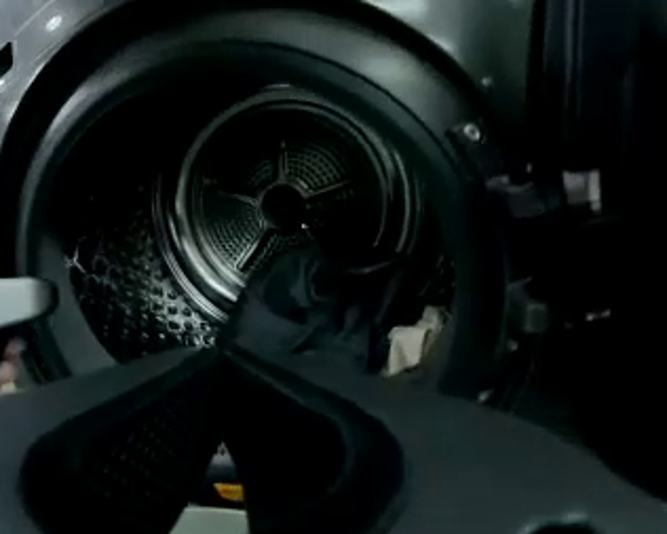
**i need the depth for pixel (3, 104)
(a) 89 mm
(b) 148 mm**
(b)

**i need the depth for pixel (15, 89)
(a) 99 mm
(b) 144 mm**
(b)

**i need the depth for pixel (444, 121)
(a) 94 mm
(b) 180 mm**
(b)

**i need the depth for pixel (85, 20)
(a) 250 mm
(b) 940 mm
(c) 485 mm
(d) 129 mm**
(d)

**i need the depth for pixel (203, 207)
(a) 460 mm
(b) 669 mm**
(b)

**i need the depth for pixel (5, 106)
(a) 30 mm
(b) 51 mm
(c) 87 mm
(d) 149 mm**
(d)

